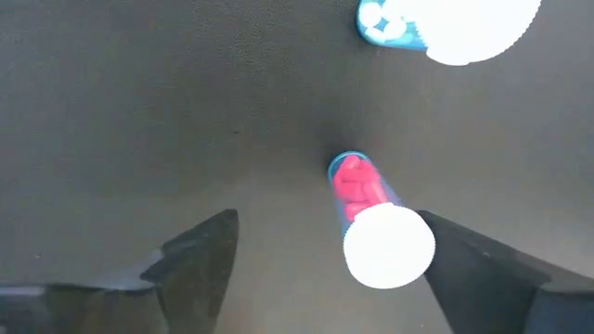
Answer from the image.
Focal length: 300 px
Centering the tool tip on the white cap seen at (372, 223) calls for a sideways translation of 0.011 m to the right.
